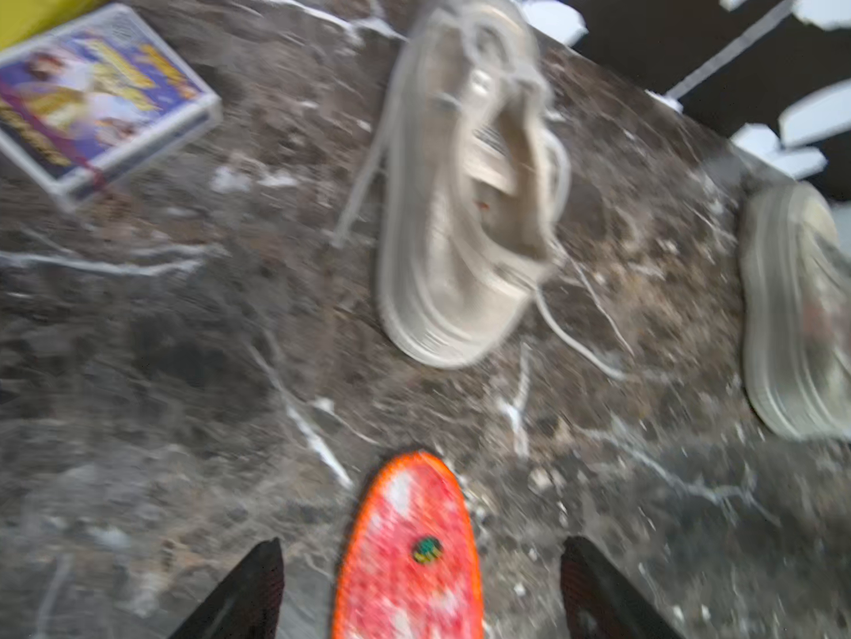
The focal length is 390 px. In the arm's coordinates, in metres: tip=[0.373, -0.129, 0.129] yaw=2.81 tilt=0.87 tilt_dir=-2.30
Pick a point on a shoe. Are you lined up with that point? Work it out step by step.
Shoe: pixel (823, 320)
Spot straight below the gripper: (321, 511)
Offset right in the image: about 0.394 m
Offset up in the image: about 0.128 m
Image right, in the arm's axes = (cos(yaw), sin(yaw)) = (cos(2.81), sin(2.81)) = (-0.946, 0.326)
Image up, in the arm's axes = (-sin(yaw), cos(yaw)) = (-0.326, -0.946)
Move = offset right * image right + offset up * image up = 0.394 * (-0.946, 0.326) + 0.128 * (-0.326, -0.946) = (-0.414, 0.007) m
New position = tip + move = (0.373, -0.129) + (-0.414, 0.007) = (-0.041, -0.122) m
Distance to move = sqrt((-0.414)^2 + 0.007^2) = 0.414 m
Lined up (within 0.02 m)? 0.414 >= 0.02, so no
